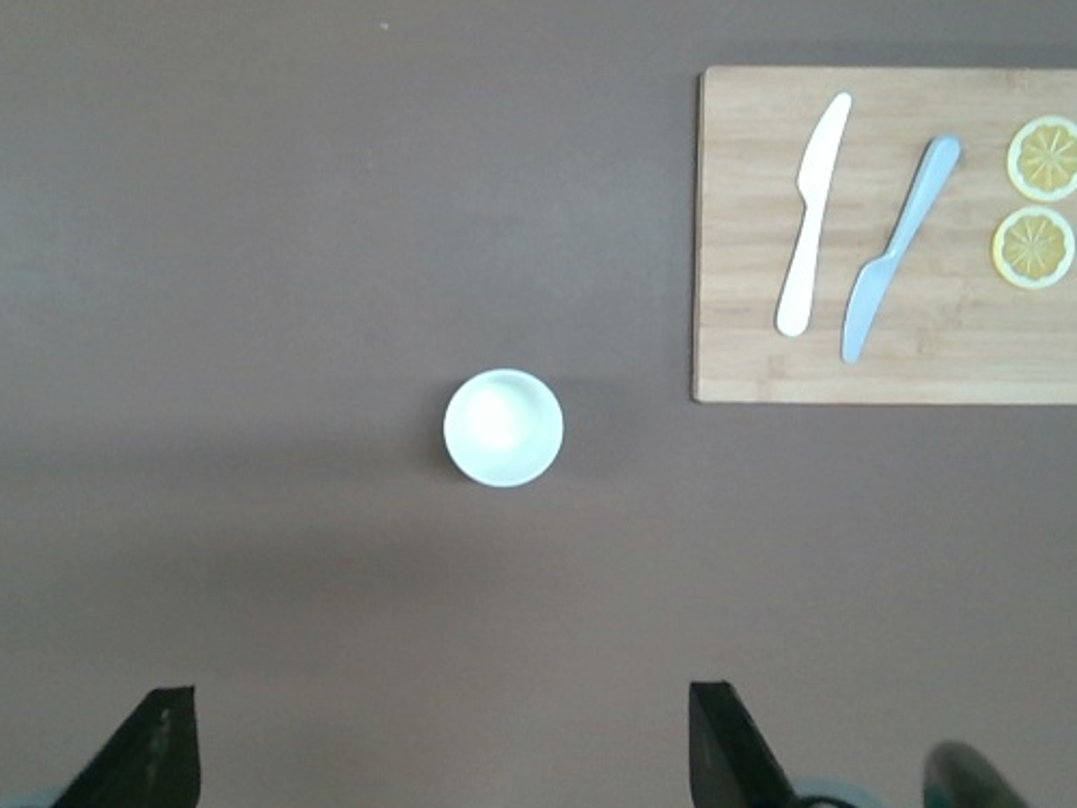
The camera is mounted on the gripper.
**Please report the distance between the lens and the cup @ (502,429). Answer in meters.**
0.600 meters.

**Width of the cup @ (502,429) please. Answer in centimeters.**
8.4 centimeters.

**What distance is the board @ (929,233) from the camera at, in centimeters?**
59.9 centimeters.

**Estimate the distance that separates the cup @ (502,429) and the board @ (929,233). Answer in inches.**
13.4 inches.

